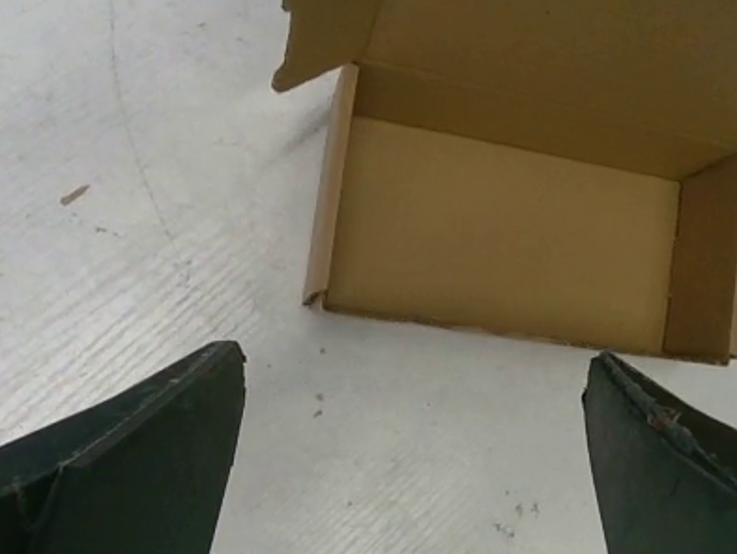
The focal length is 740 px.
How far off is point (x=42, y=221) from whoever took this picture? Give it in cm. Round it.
About 30 centimetres
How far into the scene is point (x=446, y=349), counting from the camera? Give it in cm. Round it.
About 33 centimetres
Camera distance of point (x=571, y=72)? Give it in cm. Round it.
About 26 centimetres
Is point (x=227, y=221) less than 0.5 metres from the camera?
Yep
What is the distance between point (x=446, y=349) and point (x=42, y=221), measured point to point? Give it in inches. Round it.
About 7 inches
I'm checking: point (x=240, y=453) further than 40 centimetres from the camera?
Nope
